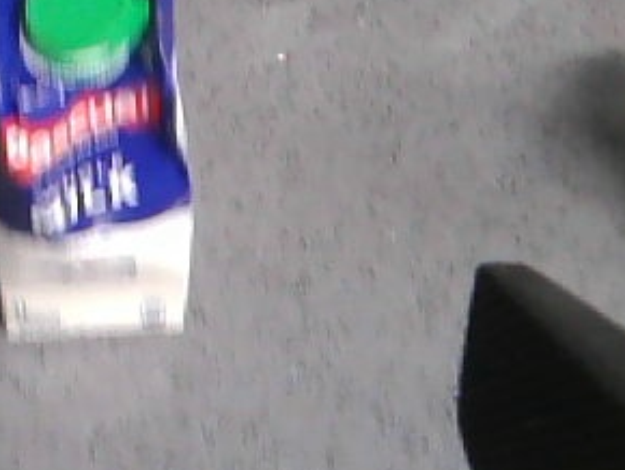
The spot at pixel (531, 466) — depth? Somewhere near 0.099 m.
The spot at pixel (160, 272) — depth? Somewhere near 0.404 m.
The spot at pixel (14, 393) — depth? Somewhere near 0.430 m.
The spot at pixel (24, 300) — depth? Somewhere near 0.409 m.
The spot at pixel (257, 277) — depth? Somewhere near 0.472 m.
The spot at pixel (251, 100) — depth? Somewhere near 0.513 m.
